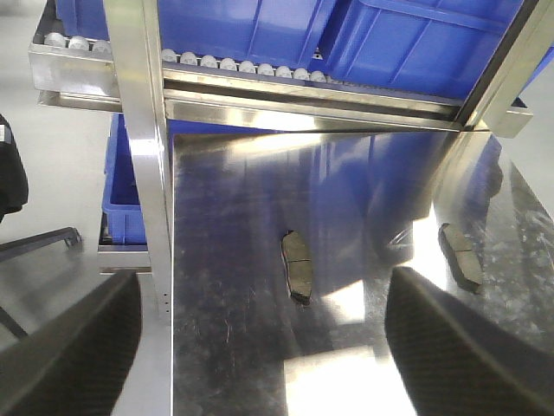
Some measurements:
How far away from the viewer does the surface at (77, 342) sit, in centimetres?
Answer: 8.1
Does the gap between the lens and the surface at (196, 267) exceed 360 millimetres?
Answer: Yes.
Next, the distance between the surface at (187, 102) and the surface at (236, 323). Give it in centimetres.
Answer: 35.3
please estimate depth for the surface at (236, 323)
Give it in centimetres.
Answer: 51.4
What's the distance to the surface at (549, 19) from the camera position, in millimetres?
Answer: 658
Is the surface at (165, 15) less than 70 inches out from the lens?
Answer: Yes.
